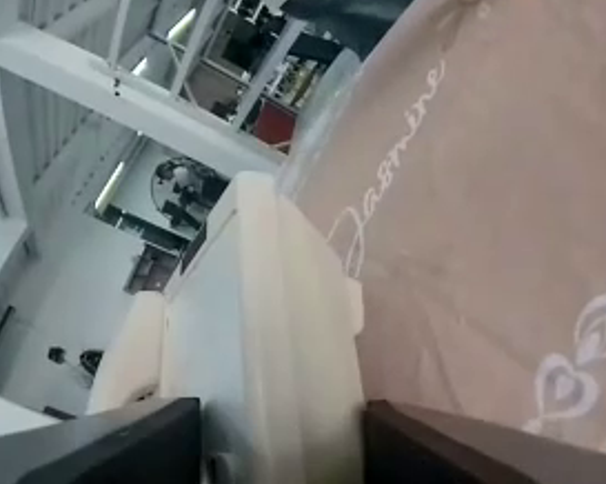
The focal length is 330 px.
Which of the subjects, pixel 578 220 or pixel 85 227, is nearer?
pixel 578 220

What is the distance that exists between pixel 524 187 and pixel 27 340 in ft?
16.66

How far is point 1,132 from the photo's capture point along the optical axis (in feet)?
6.51

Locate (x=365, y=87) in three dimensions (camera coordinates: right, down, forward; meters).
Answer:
(0.062, -0.152, 0.312)

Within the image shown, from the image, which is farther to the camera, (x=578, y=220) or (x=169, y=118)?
(x=169, y=118)

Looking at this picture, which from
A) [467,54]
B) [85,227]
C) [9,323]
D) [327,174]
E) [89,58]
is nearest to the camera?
[467,54]

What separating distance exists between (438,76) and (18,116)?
3.19m

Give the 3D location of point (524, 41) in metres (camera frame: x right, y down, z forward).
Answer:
(0.112, -0.100, 0.136)

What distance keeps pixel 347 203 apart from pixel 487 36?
0.14 m

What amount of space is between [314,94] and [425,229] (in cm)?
237.3

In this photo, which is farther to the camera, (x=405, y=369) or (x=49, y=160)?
(x=49, y=160)

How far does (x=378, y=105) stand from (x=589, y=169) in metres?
0.20

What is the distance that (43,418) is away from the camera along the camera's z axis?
62.17 inches

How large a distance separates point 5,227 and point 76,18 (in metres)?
2.36

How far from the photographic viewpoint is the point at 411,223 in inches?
6.68

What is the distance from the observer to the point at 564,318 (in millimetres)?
85

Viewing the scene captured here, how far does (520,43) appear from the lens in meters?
0.14

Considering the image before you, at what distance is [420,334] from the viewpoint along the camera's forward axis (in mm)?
134

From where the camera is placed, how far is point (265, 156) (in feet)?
6.89

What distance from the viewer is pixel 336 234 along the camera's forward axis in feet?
0.79

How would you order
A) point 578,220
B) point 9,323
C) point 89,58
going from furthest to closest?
1. point 9,323
2. point 89,58
3. point 578,220

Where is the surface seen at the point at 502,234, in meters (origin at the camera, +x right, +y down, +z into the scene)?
(0.076, -0.003, 0.117)

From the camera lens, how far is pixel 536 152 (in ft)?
0.38
